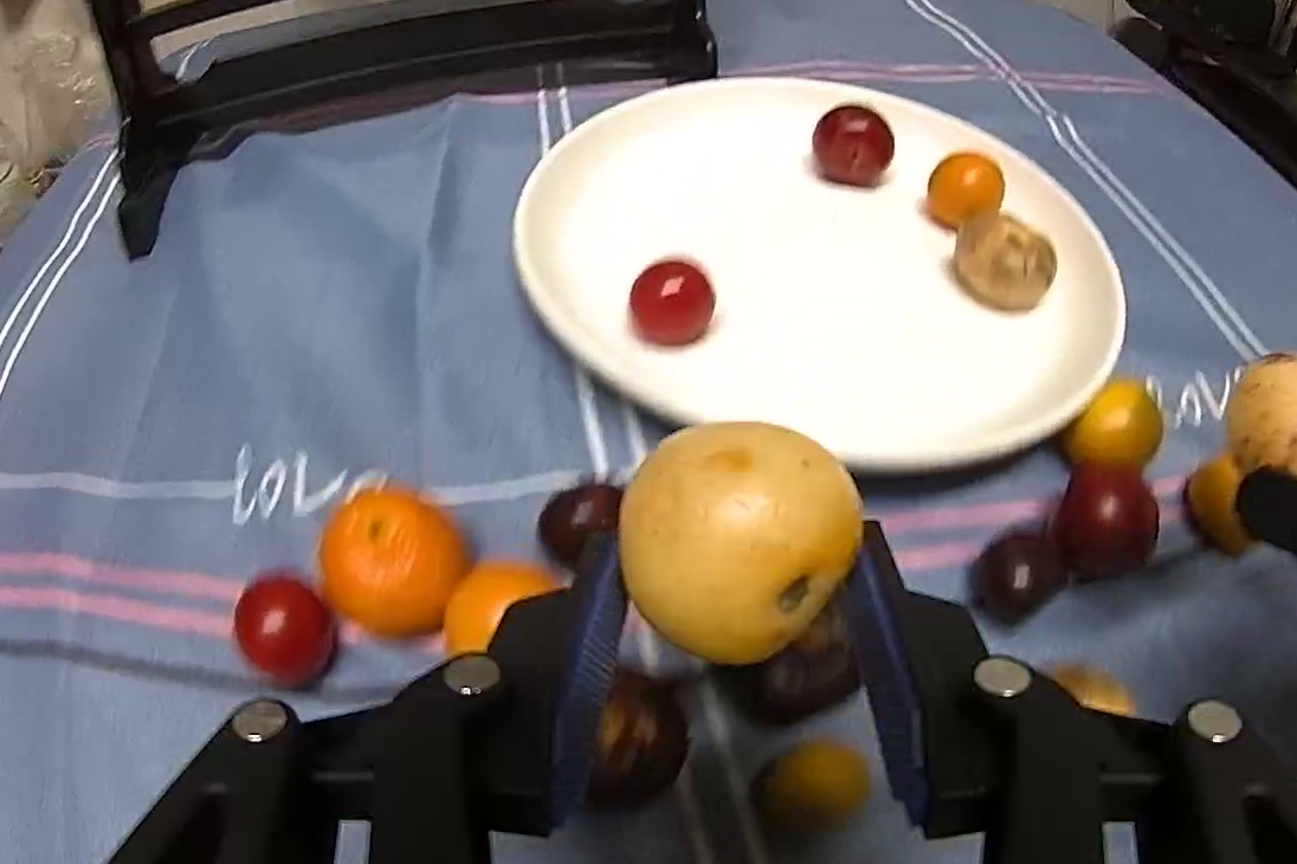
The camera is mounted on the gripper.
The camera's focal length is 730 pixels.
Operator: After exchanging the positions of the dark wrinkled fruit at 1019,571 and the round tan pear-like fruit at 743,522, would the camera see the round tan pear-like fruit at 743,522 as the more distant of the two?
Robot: Yes.
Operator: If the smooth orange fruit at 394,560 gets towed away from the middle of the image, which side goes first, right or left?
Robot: Left.
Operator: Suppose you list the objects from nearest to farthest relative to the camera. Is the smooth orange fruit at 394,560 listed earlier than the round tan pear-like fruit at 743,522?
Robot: No.
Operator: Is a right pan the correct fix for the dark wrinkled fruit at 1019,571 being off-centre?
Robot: Yes.
